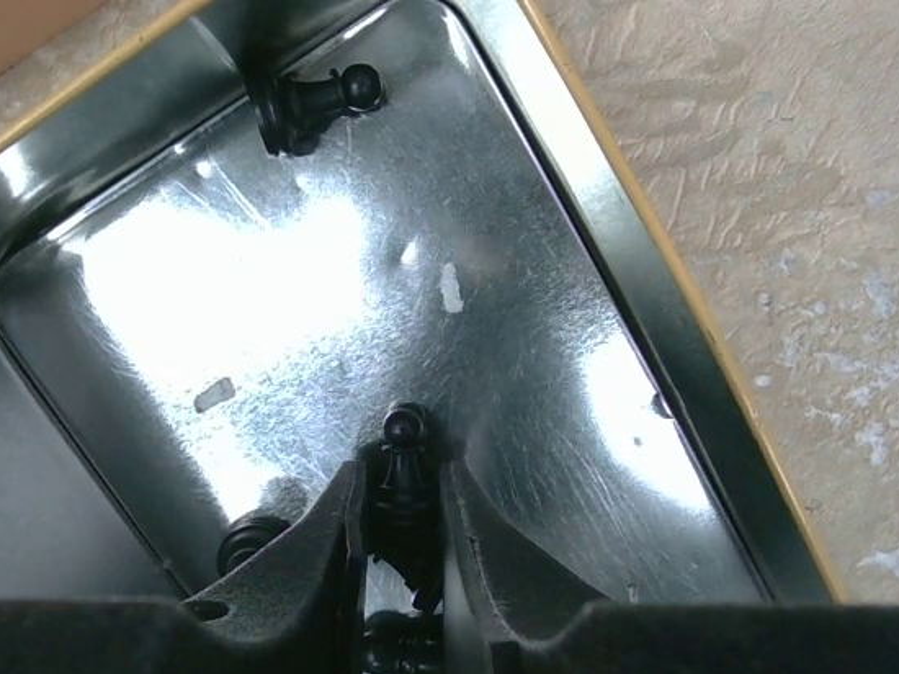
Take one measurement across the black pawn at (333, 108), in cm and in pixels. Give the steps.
Physical size ≈ 2.3 cm
Edge pixels: (257, 115), (380, 105)
Size in the image = √((380 − 257)² + (115 − 105)²) = 123 px
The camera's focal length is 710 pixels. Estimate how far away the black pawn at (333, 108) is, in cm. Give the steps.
Depth = focal length × physical size ÷ size in the image = 710 × 2.3 ÷ 123 = 13.3 cm
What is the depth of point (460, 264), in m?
0.141
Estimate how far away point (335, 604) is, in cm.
8.3
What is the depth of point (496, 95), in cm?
13.3
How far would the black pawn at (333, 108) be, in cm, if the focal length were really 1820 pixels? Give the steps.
Depth = focal length × physical size ÷ size in the image = 1820 × 2.3 ÷ 123 = 34.0 cm
